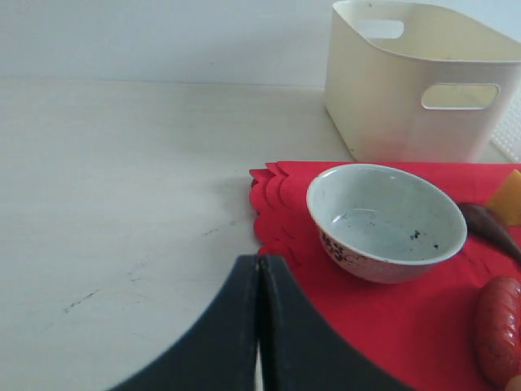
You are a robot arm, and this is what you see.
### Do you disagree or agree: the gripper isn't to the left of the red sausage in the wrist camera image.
disagree

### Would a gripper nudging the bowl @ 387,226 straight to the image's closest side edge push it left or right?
right

